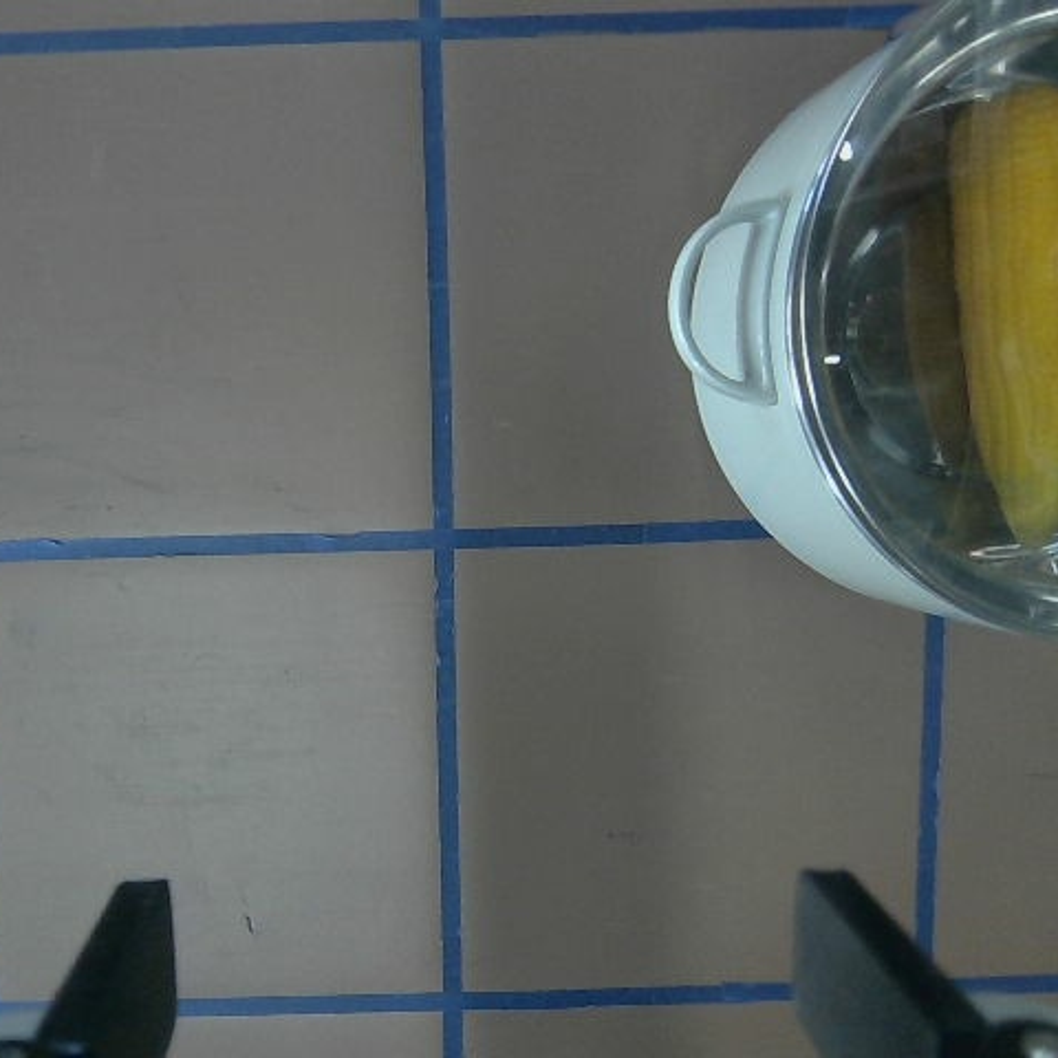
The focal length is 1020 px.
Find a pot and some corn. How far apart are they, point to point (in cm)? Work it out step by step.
Pot: pixel (799, 287), depth ≈ 36.2 cm
Corn: pixel (1023, 144), depth ≈ 38.8 cm
Difference in the image plane ≈ 11.4 cm
Depth difference = 38.8 - 36.2 = 2.6 cm
Straight-line distance = sqrt(difference in the image plane^2 + depth difference^2) = sqrt(11.4^2 + 2.6^2) = 11.7 cm
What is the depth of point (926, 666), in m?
0.502
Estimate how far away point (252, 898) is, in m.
0.518
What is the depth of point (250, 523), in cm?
49.7
